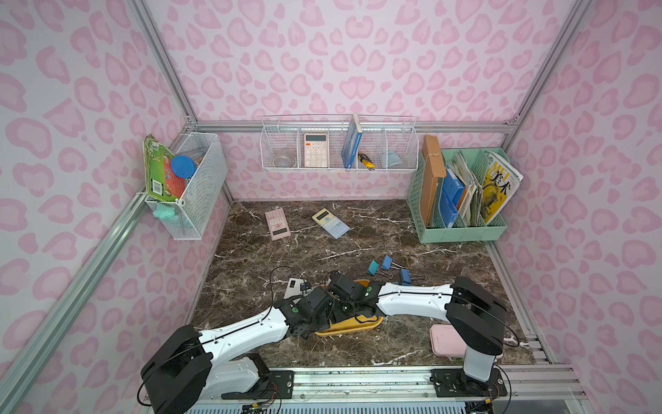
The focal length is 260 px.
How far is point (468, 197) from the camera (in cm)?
96.0
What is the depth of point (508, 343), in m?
0.82
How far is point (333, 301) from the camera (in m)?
0.69
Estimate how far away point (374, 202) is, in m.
1.22
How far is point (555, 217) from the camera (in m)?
0.83
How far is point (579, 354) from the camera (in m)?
0.75
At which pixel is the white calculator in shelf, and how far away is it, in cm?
(315, 145), 95.5 cm
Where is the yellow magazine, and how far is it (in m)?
(502, 179), 0.988 m
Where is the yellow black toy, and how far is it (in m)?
(363, 158), 0.975 m
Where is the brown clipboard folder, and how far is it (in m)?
(434, 169), 0.851 m
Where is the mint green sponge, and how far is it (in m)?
(162, 210), 0.645 m
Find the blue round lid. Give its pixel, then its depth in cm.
(184, 167), 76.4 cm
